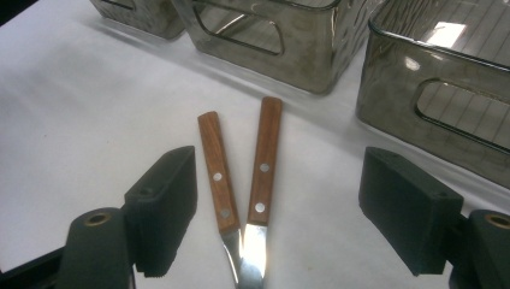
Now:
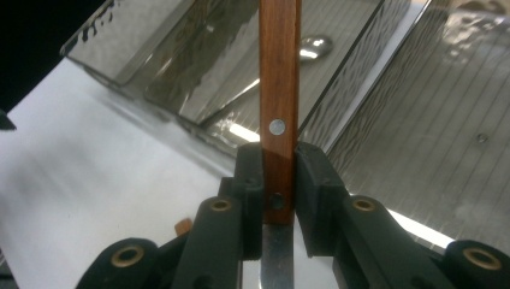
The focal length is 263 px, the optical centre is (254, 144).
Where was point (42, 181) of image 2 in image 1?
[13, 103]
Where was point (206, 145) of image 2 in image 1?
[217, 58]
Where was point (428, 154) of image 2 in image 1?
[474, 53]
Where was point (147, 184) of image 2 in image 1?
[146, 98]
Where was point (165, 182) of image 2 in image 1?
[168, 95]
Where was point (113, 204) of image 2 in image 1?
[103, 119]
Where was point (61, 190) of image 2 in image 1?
[38, 111]
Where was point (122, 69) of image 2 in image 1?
out of view
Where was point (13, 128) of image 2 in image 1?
out of view
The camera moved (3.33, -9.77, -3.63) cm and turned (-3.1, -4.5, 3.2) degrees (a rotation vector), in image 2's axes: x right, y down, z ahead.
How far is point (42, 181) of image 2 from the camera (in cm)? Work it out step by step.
Match in image 1: (13, 103)
Lens distortion: small
With the camera's turn undone = (13, 103) rotated by (3.1, 4.5, -3.2) degrees = (45, 104)
Shift in y = 104 − 181 = -77 px
Pixels from centre = 104 − 144 = -40 px
Depth = (focal length × move down − pixels from centre × move ahead) / shift = (263 × (-9.77) − (-40) × (-3.63)) / (-77) = (-2569.51 − 145.2) / (-77) = -2714.71 / (-77) = 35.3 cm
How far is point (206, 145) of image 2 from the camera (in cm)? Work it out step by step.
Match in image 1: (217, 58)
Lens distortion: small
With the camera's turn undone = (217, 58) rotated by (3.1, 4.5, -3.2) degrees = (232, 44)
Shift in y = 44 − 145 = -101 px
Pixels from centre = 44 − 144 = -100 px
Depth = (focal length × move down − pixels from centre × move ahead) / shift = (263 × (-9.77) − (-100) × (-3.63)) / (-101) = (-2569.51 − 363) / (-101) = -2932.51 / (-101) = 29.0 cm
